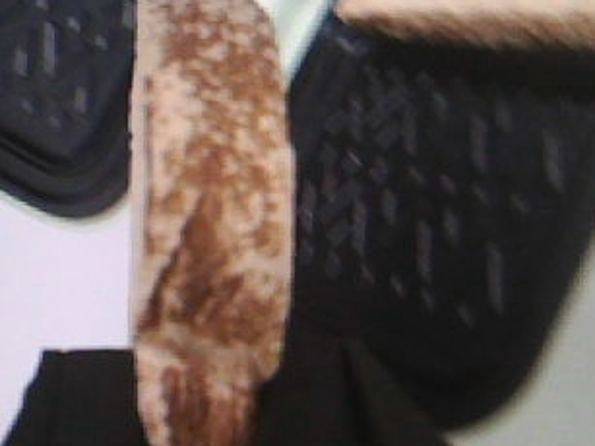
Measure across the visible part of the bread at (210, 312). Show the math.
Real size ≈ 1.7 cm
Edges: (132, 312), (285, 312)
Apparent size = 285 - 132 = 153 px
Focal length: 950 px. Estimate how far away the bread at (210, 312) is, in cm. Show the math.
Depth = focal length * real size / apparent size = 950 * 1.7 / 153 = 10.6 cm
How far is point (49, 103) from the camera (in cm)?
32.9
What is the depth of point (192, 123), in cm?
10.8
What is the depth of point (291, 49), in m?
0.350
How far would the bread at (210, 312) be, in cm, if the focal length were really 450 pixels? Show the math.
Depth = focal length * real size / apparent size = 450 * 1.7 / 153 = 5.0 cm
